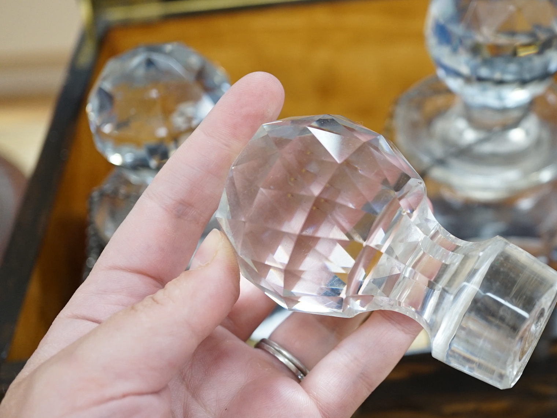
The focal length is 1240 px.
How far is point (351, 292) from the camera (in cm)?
31.0
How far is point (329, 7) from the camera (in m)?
0.509
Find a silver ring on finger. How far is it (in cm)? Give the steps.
Pixel: (283, 357)
Endpoints: (260, 340), (306, 374)
Size in pixels = sqrt((306 - 260)**2 + (374 - 340)**2) = 57 px
Physical size ~ 1.6 cm
Distance from the camera = focal length * physical size / size in pixels = 1240 * 1.6 / 57 = 34.8 cm
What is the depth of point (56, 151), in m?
0.413
